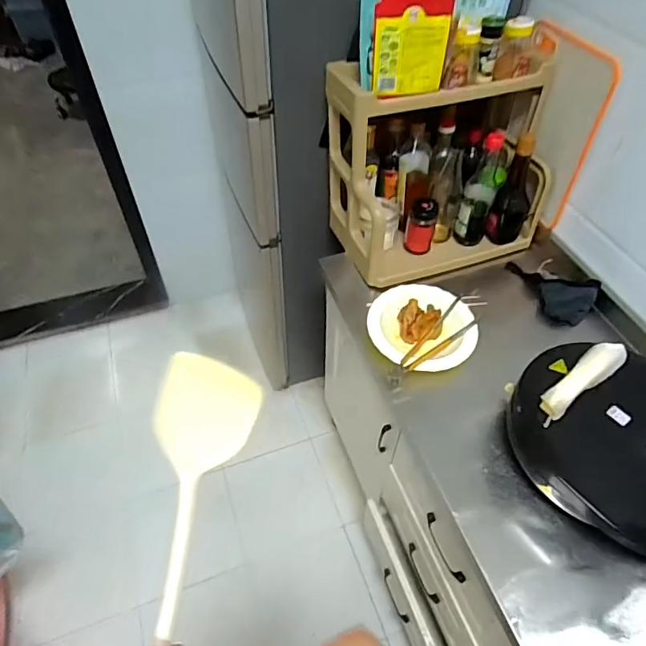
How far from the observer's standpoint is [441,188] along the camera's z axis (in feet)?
3.26

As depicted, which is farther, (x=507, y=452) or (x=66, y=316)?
(x=66, y=316)

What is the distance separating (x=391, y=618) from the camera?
118.5 cm

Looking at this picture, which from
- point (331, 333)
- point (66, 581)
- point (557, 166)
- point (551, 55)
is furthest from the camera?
point (66, 581)

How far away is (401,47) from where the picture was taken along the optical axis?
0.77 m

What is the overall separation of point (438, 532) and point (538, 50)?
0.88 metres

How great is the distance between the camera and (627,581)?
2.085 ft

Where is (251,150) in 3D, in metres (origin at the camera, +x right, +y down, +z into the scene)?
(-0.146, -0.352, 0.954)

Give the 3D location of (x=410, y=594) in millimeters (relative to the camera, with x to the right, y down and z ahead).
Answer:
(189, 584, 1007)

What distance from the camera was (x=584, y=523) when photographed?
0.67 m

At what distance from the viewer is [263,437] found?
1.65 meters

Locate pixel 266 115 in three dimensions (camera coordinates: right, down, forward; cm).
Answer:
(-10.9, -40.1, 90.3)

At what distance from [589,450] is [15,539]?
1.42 meters

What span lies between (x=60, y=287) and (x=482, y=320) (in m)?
1.71

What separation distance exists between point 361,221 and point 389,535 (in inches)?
27.91

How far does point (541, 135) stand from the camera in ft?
3.04

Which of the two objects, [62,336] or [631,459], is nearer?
[631,459]

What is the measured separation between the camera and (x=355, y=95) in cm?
77.8

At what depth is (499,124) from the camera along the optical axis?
1028 mm

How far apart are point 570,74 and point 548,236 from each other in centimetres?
31.8

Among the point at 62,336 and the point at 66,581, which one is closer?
the point at 66,581

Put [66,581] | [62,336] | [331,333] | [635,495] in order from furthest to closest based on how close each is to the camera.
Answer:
[62,336] > [66,581] > [331,333] > [635,495]

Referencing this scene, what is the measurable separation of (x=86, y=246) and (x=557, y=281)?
1.90m
